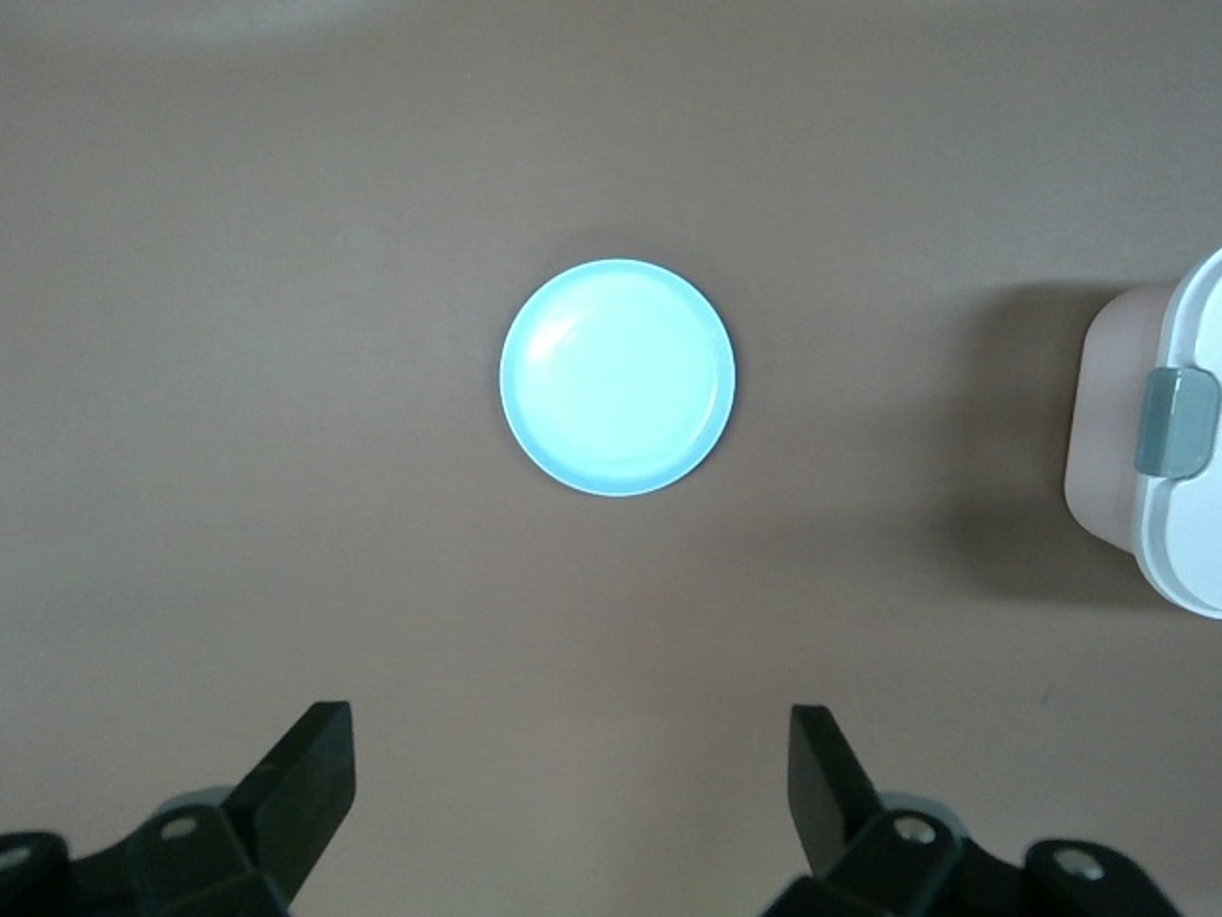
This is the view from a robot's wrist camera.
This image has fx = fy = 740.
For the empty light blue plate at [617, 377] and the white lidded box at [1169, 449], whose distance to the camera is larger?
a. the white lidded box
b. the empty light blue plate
b.

